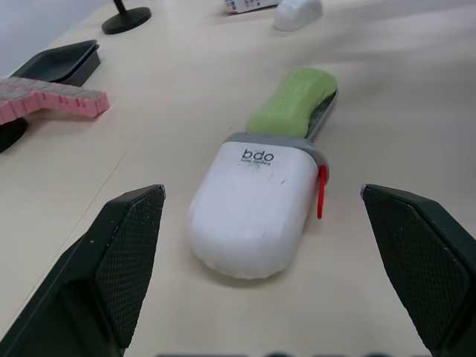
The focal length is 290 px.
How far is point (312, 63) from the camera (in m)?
0.311
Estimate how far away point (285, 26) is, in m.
0.374
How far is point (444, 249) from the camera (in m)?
0.063
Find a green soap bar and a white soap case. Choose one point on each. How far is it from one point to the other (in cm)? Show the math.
Green soap bar: pixel (285, 115), depth ≈ 21.1 cm
White soap case: pixel (248, 211), depth ≈ 15.4 cm
Offset across the image ≈ 6.9 cm
Depth offset = 21.1 − 15.4 = 5.7 cm
Total distance = √(offset across the image² + depth offset²) = √(6.9² + 5.7²) = 8.9 cm
